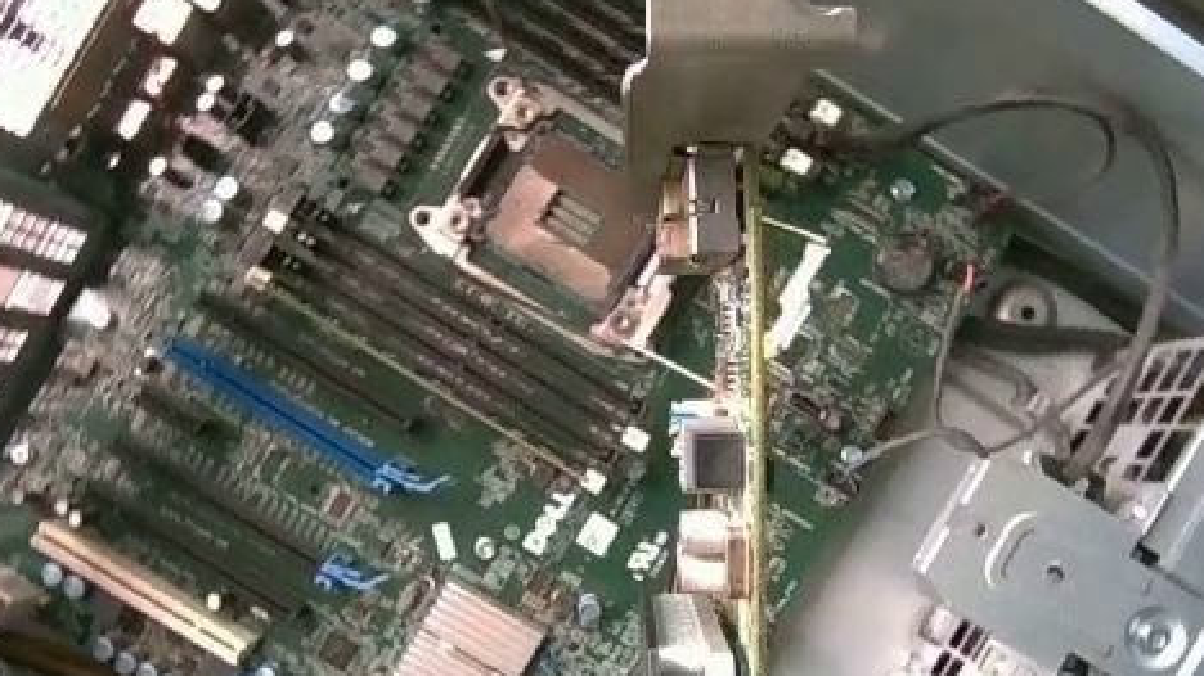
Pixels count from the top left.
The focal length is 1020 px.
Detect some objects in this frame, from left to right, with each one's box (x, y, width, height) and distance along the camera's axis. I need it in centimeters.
black cable: [816, 90, 306, 100]; 34.1 cm
black cable: [954, 344, 116, 114]; 39.7 cm
black cable: [957, 316, 172, 39]; 39.4 cm
black cable: [1063, 118, 120, 365]; 29.9 cm

